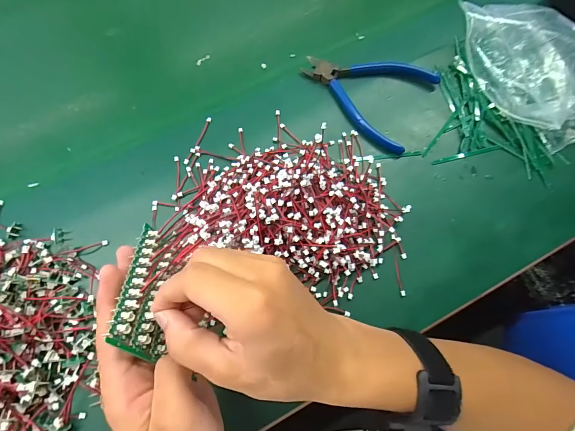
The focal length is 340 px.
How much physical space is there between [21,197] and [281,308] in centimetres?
32.2

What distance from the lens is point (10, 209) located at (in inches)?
13.39

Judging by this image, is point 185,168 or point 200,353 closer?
point 200,353

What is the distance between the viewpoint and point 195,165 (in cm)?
34.9

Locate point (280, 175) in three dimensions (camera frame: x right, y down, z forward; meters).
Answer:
(-0.006, -0.036, 0.310)

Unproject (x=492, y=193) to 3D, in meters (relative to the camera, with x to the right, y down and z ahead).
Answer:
(0.214, -0.023, 0.356)

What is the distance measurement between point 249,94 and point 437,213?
23.8cm

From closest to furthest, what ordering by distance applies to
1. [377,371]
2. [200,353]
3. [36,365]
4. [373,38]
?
[200,353], [377,371], [36,365], [373,38]

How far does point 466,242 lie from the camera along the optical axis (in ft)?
1.097

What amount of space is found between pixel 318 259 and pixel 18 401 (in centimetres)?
26.9

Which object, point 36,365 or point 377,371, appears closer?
point 377,371

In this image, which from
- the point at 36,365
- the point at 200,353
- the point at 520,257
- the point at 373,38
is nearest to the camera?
the point at 200,353

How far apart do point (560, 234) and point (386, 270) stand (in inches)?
6.87

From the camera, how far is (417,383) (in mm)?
211

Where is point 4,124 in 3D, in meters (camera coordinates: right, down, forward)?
(-0.550, -0.178, 0.663)

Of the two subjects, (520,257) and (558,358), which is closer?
(520,257)

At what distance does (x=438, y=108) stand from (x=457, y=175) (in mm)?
80

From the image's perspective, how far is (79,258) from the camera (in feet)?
1.053

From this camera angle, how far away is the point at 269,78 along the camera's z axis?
1.280 ft

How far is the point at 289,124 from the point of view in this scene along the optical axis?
0.366 m

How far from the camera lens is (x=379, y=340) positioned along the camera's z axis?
0.732 ft

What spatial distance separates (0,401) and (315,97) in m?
0.390

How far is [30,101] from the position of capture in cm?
66.6
